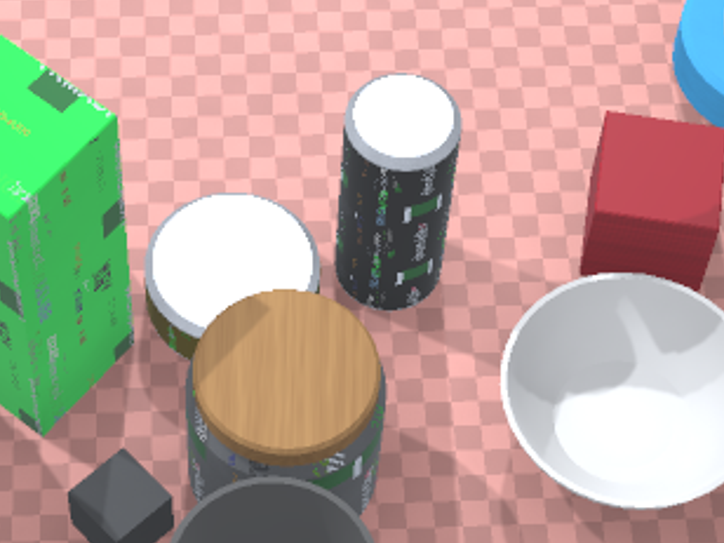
1. Estimate the distance from the camera to the block @ (121, 508).
41.5 inches
2. Compute the depth of the spot at pixel (200, 287) in camera coordinates.
43.9 inches
3. please estimate depth for the bowl @ (633, 391)
44.6 inches
4. What's the z-distance of the spot at pixel (276, 407) from the camera?
39.8 inches
5. Can you tell how far the spot at pixel (123, 137) is from the camera?
47.2 inches
6. How far into the scene is the spot at pixel (414, 487), counting from the camera?
43.5 inches
7. Say the depth of the spot at pixel (701, 487).
42.4 inches
8. Give me the depth of the spot at pixel (718, 497).
43.7 inches
